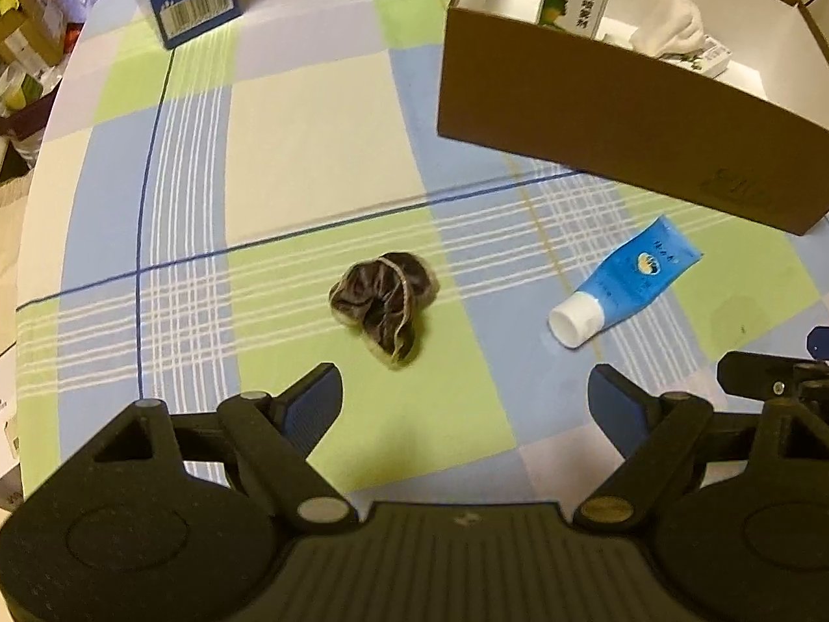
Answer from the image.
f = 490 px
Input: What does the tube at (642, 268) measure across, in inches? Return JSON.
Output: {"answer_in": 1.6}
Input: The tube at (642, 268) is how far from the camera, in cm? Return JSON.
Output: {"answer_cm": 32.3}
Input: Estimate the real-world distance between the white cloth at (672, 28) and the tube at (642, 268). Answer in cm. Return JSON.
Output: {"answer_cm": 24.5}
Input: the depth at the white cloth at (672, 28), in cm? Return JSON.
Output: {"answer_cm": 39.4}
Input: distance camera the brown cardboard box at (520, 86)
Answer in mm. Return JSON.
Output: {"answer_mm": 311}
